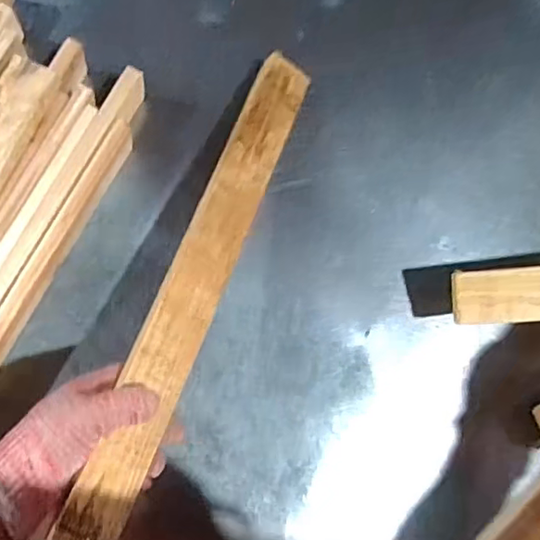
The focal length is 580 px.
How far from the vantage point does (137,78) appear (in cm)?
57.2

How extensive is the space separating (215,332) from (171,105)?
0.24m

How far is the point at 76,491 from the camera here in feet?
1.27

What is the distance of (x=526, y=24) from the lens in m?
0.73

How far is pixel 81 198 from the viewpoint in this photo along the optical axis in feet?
1.75

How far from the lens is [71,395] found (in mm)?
402

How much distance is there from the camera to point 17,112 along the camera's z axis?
52.3 cm

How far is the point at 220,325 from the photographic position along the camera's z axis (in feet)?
1.89

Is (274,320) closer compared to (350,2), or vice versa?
(274,320)

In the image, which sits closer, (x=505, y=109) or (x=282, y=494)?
(x=282, y=494)

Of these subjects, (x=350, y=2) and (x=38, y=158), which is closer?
(x=38, y=158)

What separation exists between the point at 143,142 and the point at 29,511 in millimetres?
384

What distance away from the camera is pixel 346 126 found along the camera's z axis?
650mm

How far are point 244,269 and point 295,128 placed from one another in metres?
0.16

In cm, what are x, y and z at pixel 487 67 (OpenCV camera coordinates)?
(23.0, -21.7, 69.6)

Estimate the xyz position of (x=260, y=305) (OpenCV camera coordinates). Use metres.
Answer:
(-0.011, 0.036, 0.589)

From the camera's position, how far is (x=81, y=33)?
62.3 cm

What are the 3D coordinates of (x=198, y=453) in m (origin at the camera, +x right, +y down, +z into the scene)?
(-0.068, 0.175, 0.537)

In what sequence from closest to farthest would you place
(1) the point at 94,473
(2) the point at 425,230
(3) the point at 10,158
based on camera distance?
(1) the point at 94,473 → (3) the point at 10,158 → (2) the point at 425,230

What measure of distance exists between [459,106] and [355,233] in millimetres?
184

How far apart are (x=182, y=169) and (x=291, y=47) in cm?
18.5

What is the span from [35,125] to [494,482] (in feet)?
1.93

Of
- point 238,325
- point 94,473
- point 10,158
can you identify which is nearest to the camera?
point 94,473
